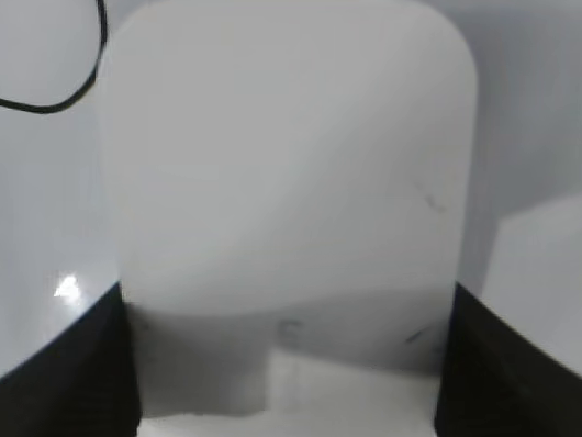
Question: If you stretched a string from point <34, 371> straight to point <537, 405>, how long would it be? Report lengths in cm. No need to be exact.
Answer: ~7 cm

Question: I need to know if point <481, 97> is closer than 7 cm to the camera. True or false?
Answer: false

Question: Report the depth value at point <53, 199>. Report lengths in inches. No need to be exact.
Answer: ~7 in

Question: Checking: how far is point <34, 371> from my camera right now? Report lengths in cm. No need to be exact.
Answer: ~8 cm

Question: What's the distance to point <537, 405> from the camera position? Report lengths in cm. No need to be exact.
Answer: ~7 cm

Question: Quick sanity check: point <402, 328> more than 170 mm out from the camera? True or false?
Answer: false

